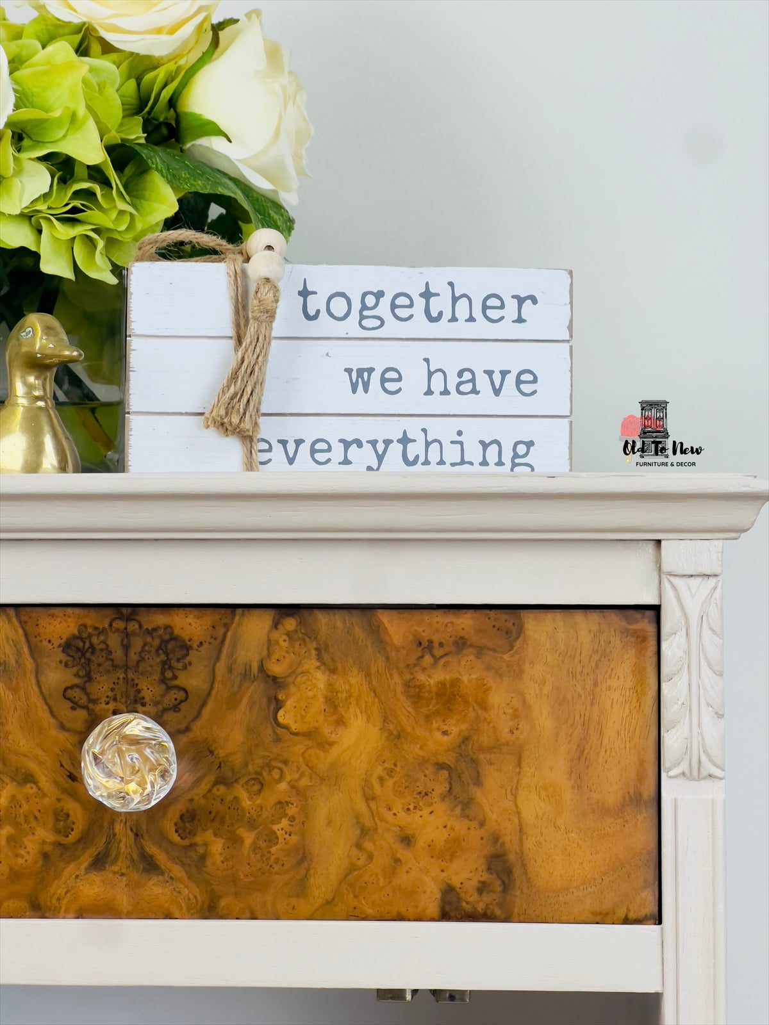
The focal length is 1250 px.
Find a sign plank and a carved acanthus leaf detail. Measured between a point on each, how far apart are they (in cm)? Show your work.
Sign plank: at (359, 377), depth ≈ 47.5 cm
Carved acanthus leaf detail: at (691, 676), depth ≈ 43.6 cm
Gap across the image ≈ 15.9 cm
Depth gap = 47.5 − 43.6 = 3.9 cm
Straight-line distance = √(gap across the image² + depth gap²) = √(15.9² + 3.9²) = 16.4 cm
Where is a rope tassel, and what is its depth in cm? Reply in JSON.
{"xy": [245, 325], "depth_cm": 47.3}
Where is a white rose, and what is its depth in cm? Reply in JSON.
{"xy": [251, 111], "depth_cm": 55.0}
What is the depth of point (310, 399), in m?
0.475
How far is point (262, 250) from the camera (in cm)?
46.9
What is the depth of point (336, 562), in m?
0.444
